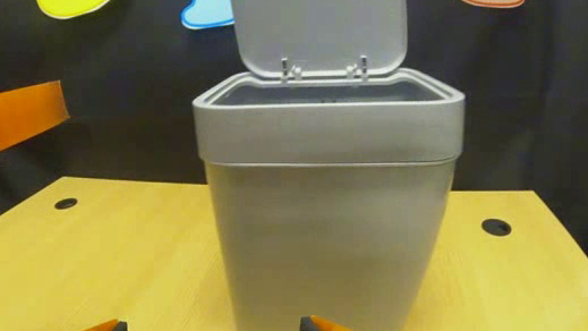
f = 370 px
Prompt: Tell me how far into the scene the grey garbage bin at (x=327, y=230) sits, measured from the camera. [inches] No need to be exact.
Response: ~11 inches

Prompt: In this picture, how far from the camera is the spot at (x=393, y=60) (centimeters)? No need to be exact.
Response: ~39 centimeters

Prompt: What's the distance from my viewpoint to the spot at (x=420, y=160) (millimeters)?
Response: ~245 millimeters

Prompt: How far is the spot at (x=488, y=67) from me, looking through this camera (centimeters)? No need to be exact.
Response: ~57 centimeters

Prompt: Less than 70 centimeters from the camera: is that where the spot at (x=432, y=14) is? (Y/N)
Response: Y

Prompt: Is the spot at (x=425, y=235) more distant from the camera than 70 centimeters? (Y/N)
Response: N

